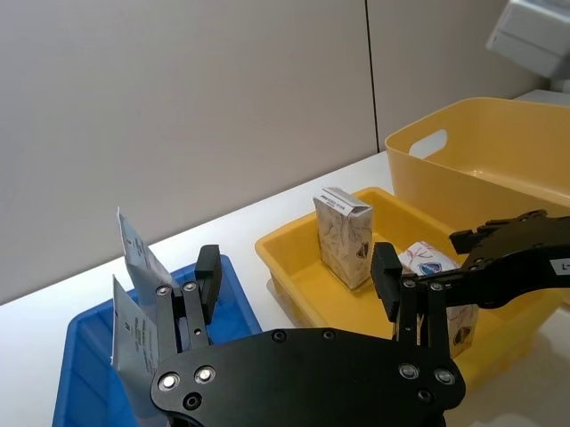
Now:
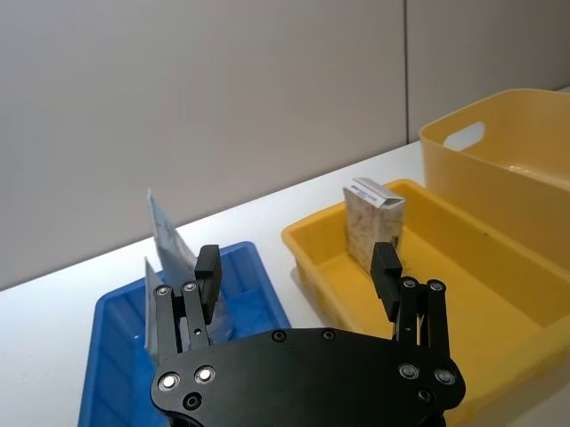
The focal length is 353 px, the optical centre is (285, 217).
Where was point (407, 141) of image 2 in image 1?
[378, 150]
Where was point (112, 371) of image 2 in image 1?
[85, 394]
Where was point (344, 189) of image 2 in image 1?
[314, 199]
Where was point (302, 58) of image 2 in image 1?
[269, 73]
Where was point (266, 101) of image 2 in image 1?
[236, 116]
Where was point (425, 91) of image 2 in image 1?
[390, 101]
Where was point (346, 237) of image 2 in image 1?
[318, 246]
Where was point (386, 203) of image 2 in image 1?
[353, 211]
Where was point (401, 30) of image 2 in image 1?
[364, 45]
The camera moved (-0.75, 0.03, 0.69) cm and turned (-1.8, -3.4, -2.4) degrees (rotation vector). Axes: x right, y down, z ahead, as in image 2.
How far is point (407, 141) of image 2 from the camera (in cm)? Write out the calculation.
In image 1: (378, 150)
Lens distortion: small
Corrected for the turn = (378, 150) rotated by (1.8, 3.4, 2.4) degrees = (405, 142)
Disparity in x = 405 - 407 = -2 px, too small to triangulate
Depth: about 67.7 cm
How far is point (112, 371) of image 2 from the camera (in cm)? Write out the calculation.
In image 1: (85, 394)
Lens distortion: small
Corrected for the turn = (85, 394) rotated by (1.8, 3.4, 2.4) degrees = (108, 367)
Disparity in x = 108 - 112 = -4 px, too small to triangulate
Depth: about 32.7 cm
